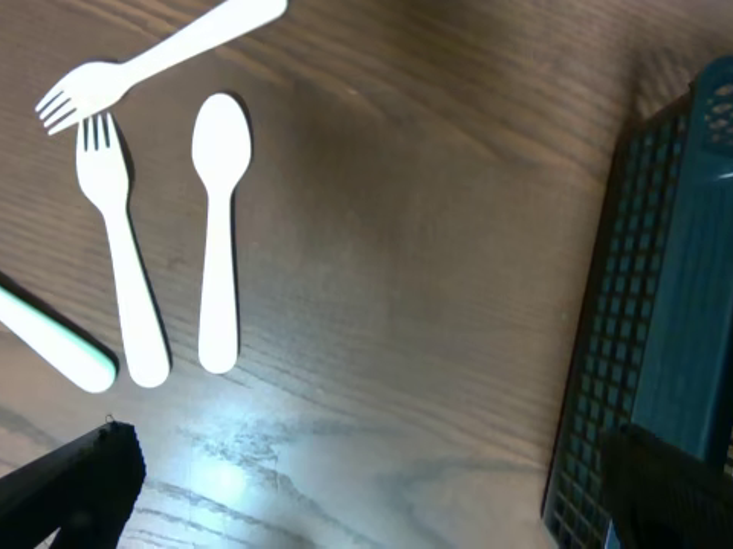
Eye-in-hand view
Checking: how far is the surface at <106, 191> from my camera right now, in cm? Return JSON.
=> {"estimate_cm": 28.7}
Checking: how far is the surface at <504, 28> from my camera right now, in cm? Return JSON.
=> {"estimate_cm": 31.4}
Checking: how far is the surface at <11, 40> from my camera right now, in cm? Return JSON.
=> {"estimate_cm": 28.5}
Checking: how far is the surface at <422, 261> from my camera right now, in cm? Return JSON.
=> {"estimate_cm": 31.0}
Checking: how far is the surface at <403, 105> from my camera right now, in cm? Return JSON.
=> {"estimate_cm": 30.8}
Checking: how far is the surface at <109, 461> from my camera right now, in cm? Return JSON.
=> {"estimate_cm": 8.8}
